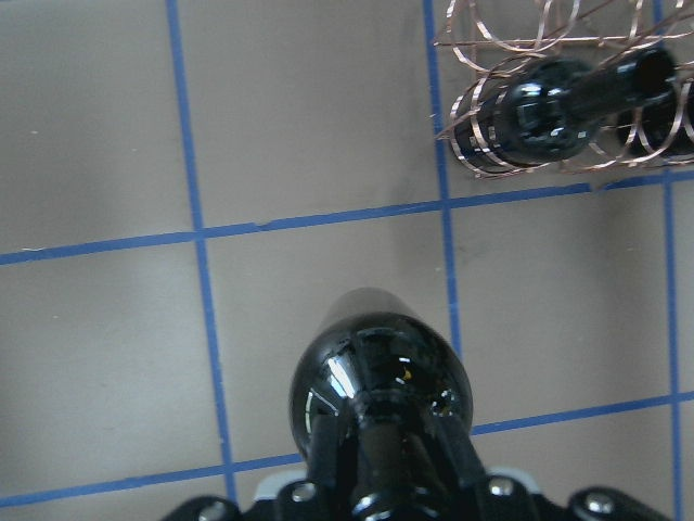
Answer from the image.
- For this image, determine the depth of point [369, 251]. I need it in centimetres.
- roughly 50.2 centimetres
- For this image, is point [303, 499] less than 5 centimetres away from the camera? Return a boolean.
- false
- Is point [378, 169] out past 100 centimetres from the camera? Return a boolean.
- false
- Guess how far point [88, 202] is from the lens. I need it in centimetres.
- roughly 47.4 centimetres
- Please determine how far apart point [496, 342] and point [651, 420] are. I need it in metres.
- roughly 0.201 metres
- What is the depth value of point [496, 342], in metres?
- roughly 0.522 metres
